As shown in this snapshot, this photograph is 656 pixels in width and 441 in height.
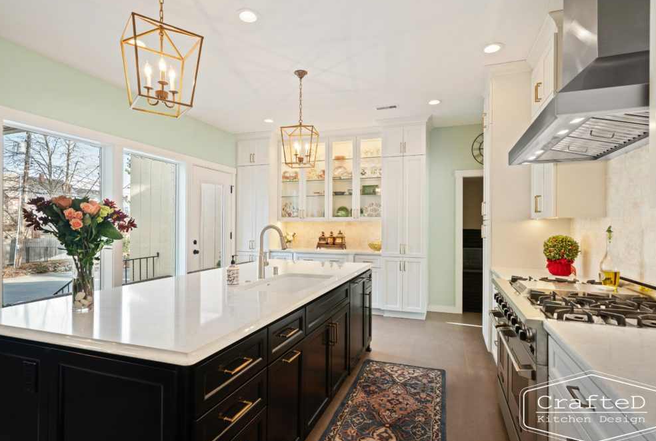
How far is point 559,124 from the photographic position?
1.56m

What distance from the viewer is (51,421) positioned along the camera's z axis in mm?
1281

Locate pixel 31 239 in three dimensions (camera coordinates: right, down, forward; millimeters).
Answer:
(-2661, 171, 3078)

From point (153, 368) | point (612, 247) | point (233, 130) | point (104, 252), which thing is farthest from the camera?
point (233, 130)

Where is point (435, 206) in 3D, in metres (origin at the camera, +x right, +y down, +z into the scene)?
(1.64, -0.21, 5.29)

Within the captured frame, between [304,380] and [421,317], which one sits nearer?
[304,380]

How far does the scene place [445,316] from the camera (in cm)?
501

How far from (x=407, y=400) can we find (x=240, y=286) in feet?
5.01

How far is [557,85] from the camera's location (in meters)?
2.52

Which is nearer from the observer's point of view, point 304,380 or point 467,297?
point 304,380

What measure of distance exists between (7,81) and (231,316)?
117 inches

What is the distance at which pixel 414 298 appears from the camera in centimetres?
487

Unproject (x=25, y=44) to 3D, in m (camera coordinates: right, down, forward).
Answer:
(-2.51, -1.46, 2.84)

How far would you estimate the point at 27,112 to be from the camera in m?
2.90

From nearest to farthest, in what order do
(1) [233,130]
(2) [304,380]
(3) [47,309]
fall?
(3) [47,309] < (2) [304,380] < (1) [233,130]

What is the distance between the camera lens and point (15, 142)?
2.99 metres

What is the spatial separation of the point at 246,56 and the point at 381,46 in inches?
47.0

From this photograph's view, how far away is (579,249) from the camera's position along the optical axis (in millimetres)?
2897

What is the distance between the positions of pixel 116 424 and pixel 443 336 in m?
3.66

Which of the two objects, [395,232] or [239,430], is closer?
[239,430]

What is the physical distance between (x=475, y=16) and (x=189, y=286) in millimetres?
2728

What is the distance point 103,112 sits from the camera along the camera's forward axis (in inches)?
140

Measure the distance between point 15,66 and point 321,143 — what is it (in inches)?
149
